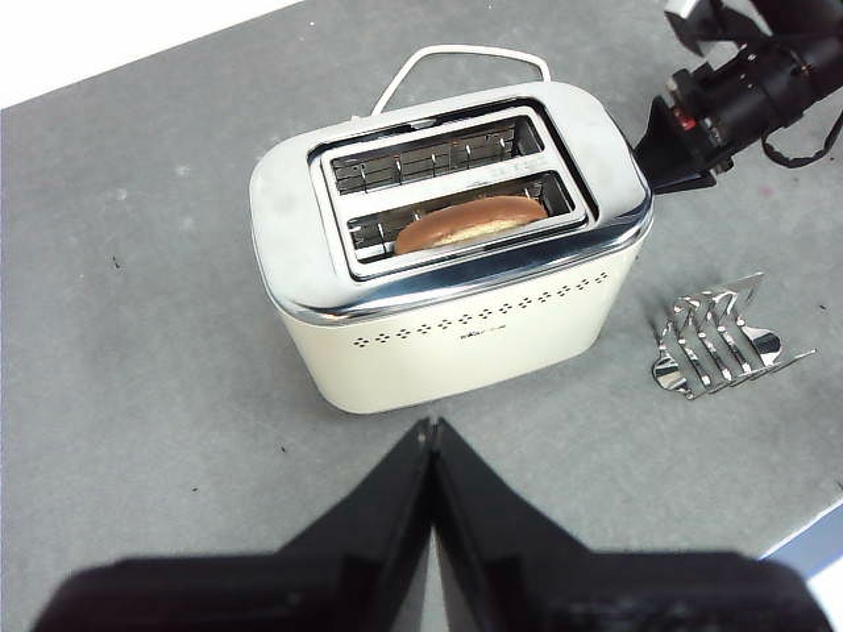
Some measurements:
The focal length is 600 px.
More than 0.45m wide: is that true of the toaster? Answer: no
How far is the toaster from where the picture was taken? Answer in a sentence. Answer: The photo places the toaster at a depth of 0.362m.
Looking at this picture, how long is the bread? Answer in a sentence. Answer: Judging from the image, the bread is about 0.091m long.
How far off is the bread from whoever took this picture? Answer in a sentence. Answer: The estimated depth of the bread from the camera is 0.357m.
